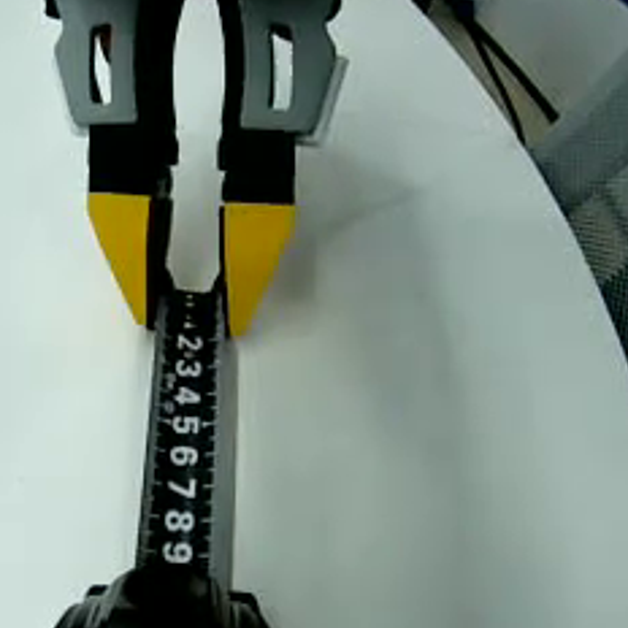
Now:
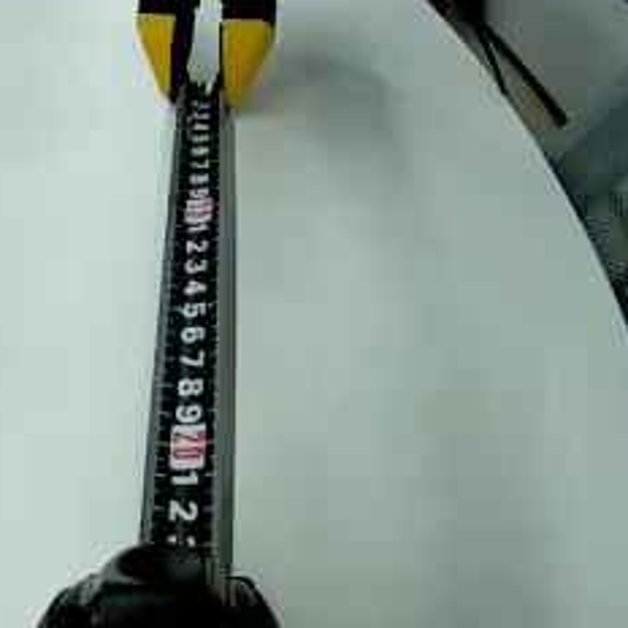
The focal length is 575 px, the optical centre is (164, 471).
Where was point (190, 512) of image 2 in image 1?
[187, 522]
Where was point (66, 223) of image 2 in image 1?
[67, 240]
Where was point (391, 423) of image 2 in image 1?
[385, 435]
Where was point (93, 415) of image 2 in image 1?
[95, 429]
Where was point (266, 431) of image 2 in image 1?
[264, 444]
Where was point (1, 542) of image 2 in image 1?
[5, 553]
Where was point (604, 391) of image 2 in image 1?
[597, 401]
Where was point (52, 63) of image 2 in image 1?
[53, 81]
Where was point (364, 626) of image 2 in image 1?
out of view
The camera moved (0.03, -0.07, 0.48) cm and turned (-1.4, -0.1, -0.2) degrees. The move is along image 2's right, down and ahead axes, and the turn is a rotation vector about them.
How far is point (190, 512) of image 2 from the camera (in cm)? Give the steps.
Match in image 1: (187, 522)
Lens distortion: small
Corrected for the turn = (187, 522) rotated by (1.4, 0.1, 0.2) degrees = (188, 508)
Parallax in y = 508 - 512 = -4 px, too small to triangulate
Depth by eye ~ 16.8 cm
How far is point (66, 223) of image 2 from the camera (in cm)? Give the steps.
Match in image 1: (67, 240)
Lens distortion: too large to triangulate
Depth by eye ~ 22.1 cm
